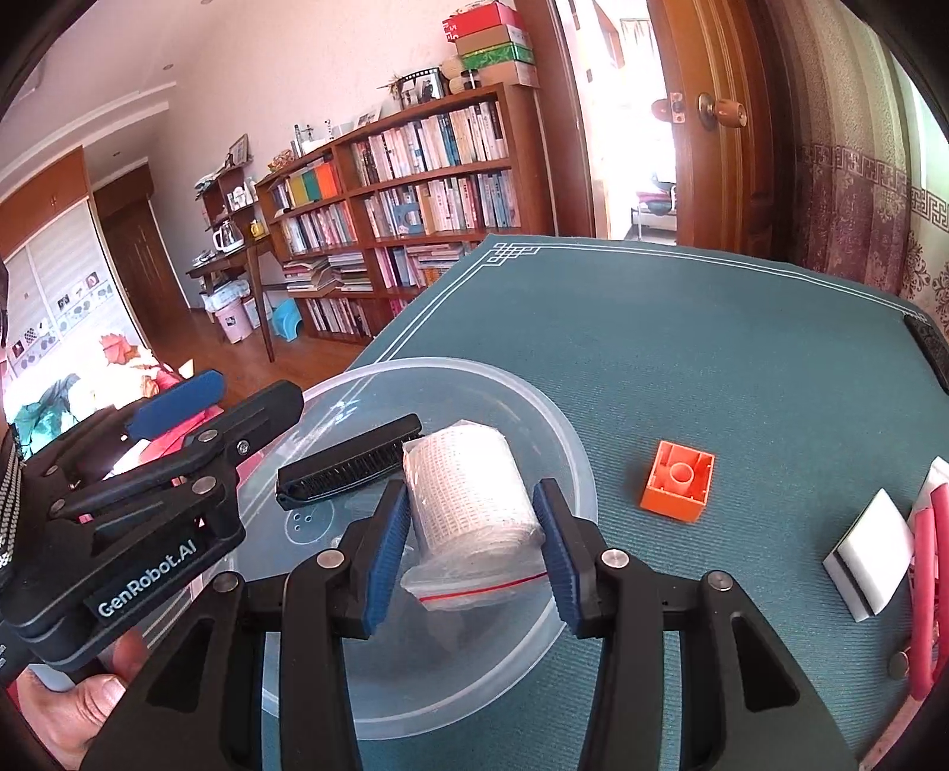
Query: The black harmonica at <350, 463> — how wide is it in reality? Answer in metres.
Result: 0.03 metres
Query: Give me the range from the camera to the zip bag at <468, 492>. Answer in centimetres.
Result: 10 centimetres
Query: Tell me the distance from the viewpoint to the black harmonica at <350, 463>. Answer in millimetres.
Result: 196 millimetres
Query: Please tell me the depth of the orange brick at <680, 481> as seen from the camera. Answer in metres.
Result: 0.16 metres
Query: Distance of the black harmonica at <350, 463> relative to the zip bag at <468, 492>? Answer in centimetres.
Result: 12 centimetres
